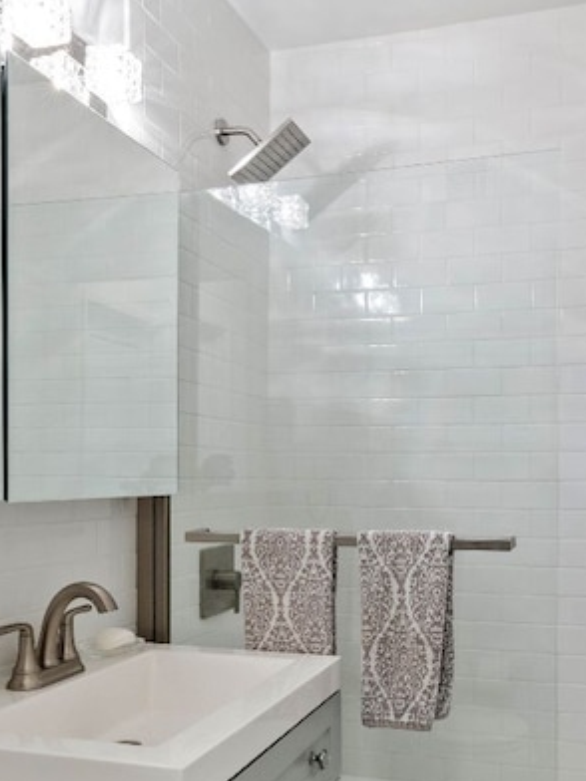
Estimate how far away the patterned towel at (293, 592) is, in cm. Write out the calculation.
Opposite edges: (290, 529), (290, 654)
Actual size ~ 28.3 cm
Size in the image = 654 - 529 = 125 px
Focal length ~ 860 px
Depth = focal length * actual size / size in the image = 860 * 28.3 / 125 = 194.7 cm
